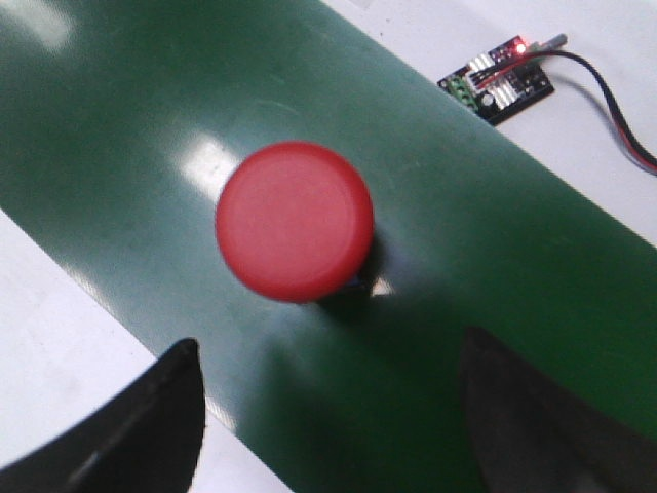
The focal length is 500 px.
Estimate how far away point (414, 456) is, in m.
0.177
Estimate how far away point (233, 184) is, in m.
0.122
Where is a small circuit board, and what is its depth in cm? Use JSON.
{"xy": [498, 83], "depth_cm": 25.3}
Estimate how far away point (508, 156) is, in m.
0.188
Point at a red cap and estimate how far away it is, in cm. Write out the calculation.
Location: (295, 220)
Edges: (294, 141), (294, 302)
Apparent span = 302 - 141 = 161 px
True span: about 3.9 cm
Depth = focal length * true span / apparent span = 500 * 3.9 / 161 = 12.1 cm
